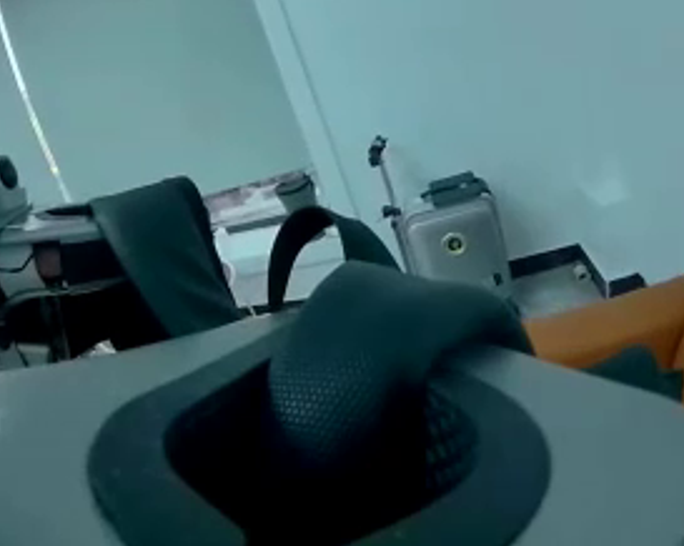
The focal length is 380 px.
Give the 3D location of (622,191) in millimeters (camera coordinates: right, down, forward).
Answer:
(973, -216, 1136)

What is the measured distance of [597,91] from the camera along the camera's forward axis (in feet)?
3.392

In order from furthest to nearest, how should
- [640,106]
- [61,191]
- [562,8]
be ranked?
[61,191]
[562,8]
[640,106]

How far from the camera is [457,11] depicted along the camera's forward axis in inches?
41.75

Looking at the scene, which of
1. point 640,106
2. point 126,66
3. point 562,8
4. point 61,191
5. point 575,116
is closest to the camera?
point 640,106

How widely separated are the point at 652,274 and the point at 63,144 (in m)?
3.016

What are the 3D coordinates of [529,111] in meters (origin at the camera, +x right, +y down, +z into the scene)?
(0.699, -0.549, 1.215)

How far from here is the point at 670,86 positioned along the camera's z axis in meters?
0.684

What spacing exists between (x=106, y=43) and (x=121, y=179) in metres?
0.781

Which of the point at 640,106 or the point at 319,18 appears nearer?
the point at 640,106

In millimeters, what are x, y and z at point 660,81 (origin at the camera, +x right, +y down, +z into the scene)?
(829, -418, 718)

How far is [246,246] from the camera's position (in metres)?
1.969

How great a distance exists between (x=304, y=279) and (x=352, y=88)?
35.80 inches

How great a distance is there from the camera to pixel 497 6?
1021 mm

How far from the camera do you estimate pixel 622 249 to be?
1233mm

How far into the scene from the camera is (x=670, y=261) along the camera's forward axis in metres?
0.987

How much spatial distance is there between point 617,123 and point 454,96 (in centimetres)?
57.3

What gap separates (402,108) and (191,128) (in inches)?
41.96

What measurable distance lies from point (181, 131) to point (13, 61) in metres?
1.418

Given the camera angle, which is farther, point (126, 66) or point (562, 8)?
point (126, 66)

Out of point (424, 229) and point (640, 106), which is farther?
point (424, 229)

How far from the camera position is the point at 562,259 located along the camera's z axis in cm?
155.9

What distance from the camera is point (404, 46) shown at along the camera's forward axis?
117.2cm
